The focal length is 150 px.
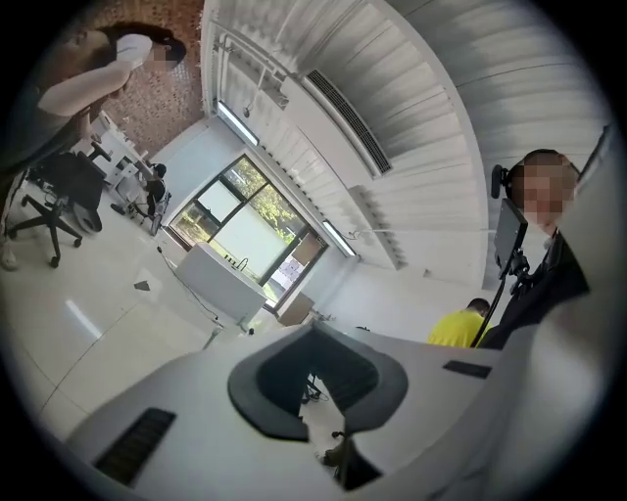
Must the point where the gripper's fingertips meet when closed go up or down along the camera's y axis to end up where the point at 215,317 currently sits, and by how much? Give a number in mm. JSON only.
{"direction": "down", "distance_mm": 1412}

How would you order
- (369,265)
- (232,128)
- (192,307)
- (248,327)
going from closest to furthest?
1. (192,307)
2. (248,327)
3. (232,128)
4. (369,265)

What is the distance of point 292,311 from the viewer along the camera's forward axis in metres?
6.115

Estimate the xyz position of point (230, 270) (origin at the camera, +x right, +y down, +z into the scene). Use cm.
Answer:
(-218.3, 57.3, 347.1)

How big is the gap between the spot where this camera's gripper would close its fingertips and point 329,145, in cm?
340.1

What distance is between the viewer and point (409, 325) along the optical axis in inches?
151.60

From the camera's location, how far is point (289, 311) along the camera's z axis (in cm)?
606.0

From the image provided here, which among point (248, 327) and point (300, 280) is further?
point (300, 280)

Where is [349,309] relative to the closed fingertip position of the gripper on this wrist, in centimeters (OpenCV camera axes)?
(131.9, 243.0, 554.1)

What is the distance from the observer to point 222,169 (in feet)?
15.928

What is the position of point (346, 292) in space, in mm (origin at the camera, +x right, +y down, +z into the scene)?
(1338, 1961, 6395)

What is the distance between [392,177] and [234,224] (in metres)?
5.549

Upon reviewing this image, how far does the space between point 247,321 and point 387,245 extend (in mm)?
4990

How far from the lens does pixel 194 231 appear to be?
4.671 metres

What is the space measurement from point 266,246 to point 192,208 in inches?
130.77

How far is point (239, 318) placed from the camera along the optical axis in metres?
3.403

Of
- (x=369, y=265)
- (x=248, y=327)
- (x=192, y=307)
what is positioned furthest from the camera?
(x=369, y=265)

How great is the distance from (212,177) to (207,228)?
1.938 meters

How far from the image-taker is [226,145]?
4500mm

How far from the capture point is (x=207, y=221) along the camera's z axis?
4.865 metres

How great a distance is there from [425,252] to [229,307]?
229.35 inches

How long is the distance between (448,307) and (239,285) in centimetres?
593.6

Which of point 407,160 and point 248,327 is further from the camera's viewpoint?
point 248,327

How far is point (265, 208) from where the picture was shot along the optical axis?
6.004 metres

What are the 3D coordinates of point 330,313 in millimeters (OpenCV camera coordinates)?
(617, 2812, 6041)

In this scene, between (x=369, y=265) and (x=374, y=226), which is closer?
(x=374, y=226)

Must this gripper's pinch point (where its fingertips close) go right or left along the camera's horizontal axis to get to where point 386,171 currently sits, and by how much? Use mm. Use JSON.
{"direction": "right", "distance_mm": 1306}
